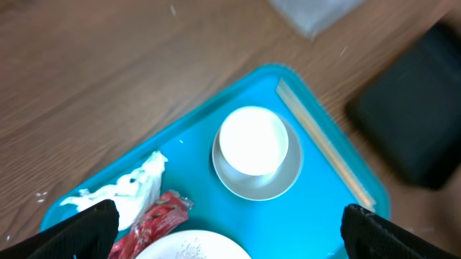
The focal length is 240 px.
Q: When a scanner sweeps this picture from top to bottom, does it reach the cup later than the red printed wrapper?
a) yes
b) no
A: b
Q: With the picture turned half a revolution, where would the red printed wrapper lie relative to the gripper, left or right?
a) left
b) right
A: b
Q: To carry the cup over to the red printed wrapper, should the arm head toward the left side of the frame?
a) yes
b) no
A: a
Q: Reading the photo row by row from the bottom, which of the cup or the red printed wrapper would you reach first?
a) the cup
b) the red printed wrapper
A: b
